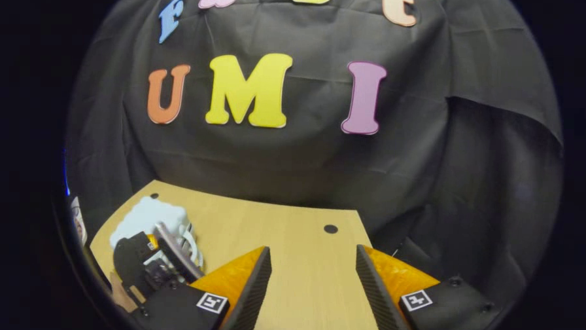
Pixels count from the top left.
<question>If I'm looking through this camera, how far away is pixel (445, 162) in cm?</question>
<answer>Around 79 cm</answer>
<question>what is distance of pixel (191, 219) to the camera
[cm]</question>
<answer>Around 70 cm</answer>
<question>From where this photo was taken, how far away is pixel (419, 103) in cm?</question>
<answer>Around 73 cm</answer>
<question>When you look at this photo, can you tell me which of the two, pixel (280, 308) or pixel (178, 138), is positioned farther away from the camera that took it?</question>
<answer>Pixel (178, 138)</answer>
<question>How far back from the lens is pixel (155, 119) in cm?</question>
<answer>Around 84 cm</answer>
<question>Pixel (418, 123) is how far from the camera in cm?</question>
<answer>Around 76 cm</answer>
